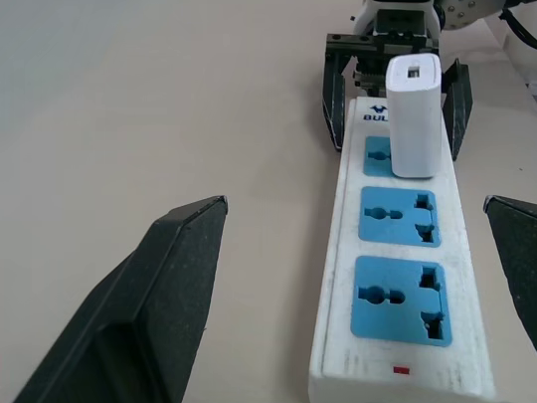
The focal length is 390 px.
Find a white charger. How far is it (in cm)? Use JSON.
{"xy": [414, 75], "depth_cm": 17.0}
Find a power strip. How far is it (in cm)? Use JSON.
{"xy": [401, 338], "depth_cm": 13.0}
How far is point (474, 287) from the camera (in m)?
0.144
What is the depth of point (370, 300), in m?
0.149
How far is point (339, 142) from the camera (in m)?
0.249
